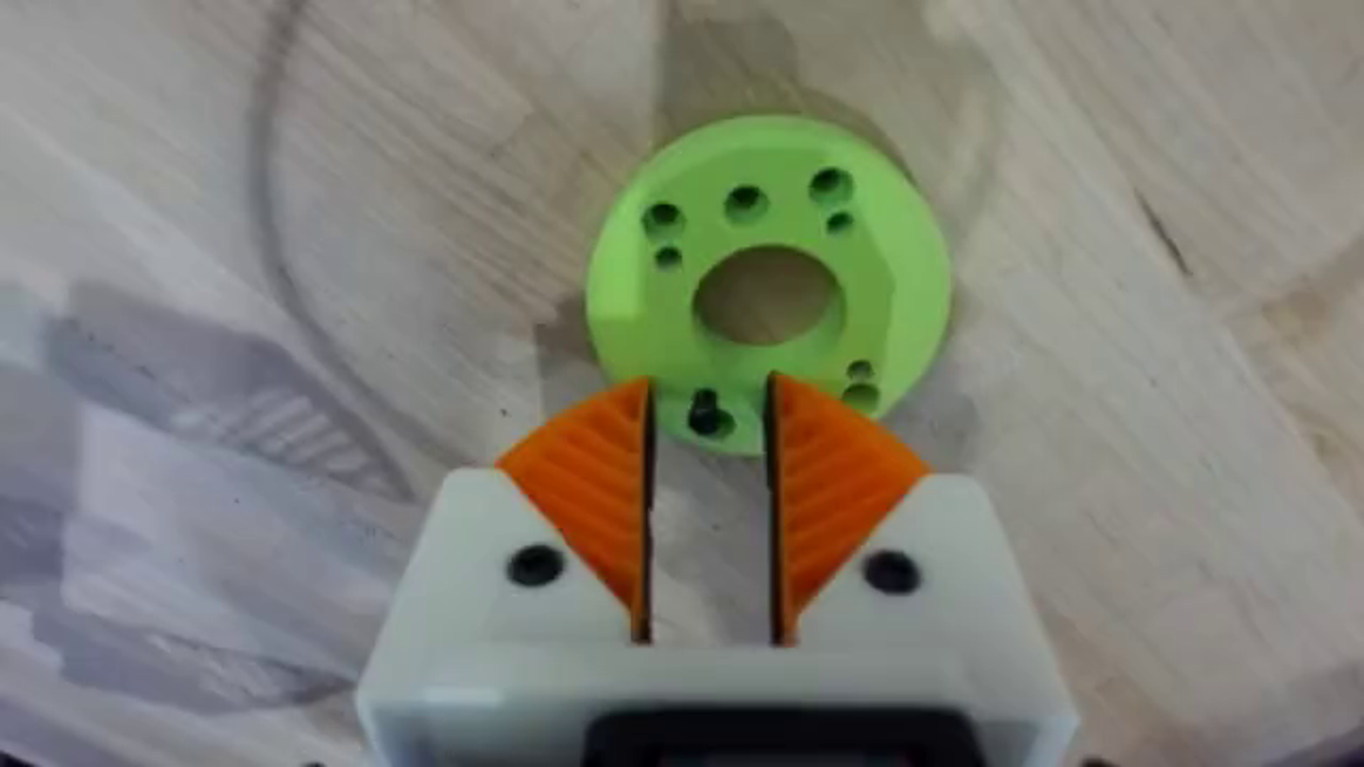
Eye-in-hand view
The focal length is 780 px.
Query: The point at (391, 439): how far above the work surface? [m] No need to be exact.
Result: 0.00 m.
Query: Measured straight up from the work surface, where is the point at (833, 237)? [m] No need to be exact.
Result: 0.02 m.
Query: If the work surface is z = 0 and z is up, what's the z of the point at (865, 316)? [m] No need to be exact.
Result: 0.02 m.
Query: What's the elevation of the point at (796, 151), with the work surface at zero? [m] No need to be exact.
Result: 0.02 m.
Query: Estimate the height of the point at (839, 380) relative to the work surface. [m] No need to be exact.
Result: 0.02 m.
